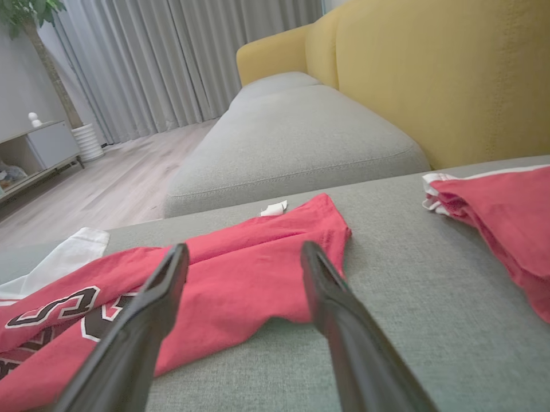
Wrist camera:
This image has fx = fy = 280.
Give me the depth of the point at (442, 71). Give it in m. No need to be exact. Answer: Around 0.56 meters.
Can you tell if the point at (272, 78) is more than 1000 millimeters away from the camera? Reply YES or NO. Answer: YES
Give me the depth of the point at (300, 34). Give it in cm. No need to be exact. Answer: Maybe 249 centimeters.
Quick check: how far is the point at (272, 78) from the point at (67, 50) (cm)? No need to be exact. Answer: approx 269 centimeters
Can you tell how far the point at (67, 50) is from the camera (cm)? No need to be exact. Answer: Around 316 centimeters.
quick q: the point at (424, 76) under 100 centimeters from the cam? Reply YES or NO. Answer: YES
